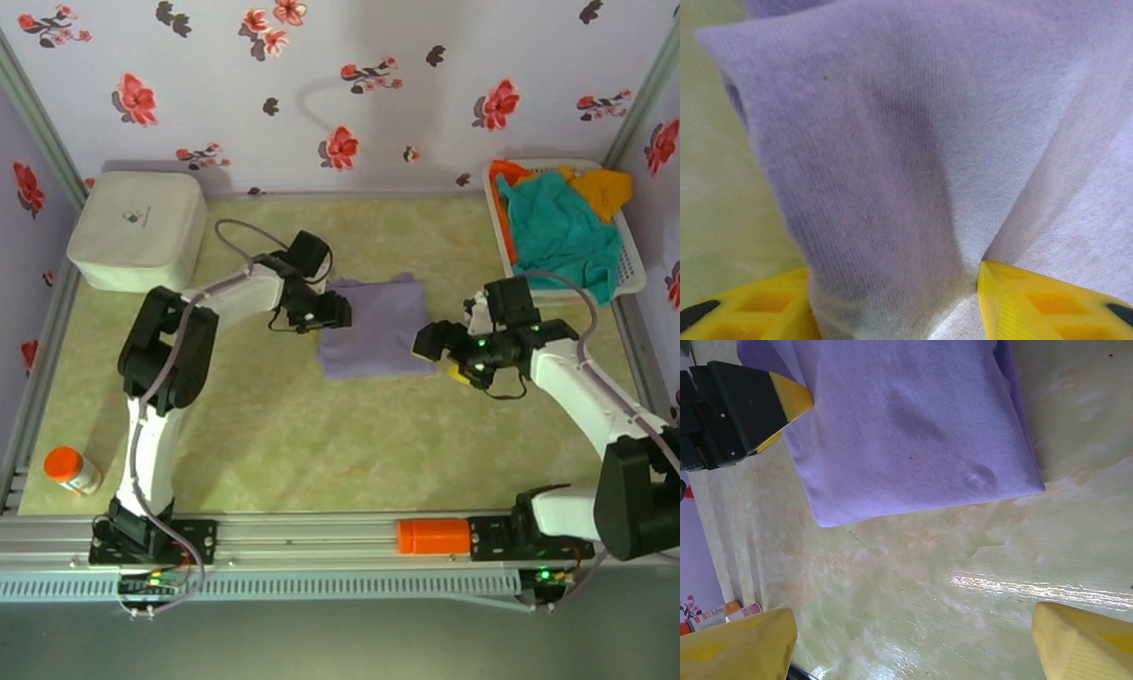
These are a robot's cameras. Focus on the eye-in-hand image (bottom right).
Query: Compute the distance along the gripper's forward axis from the finger tips to the lavender t-shirt at (906, 425).
[A] 11 cm
[B] 3 cm
[C] 6 cm
[D] 21 cm
Result: A
Query: In the gripper's own frame, what is the left/right and up/down move toward the lavender t-shirt at (906, 425)?
[A] left 0 cm / down 5 cm
[B] left 0 cm / up 5 cm
Result: B
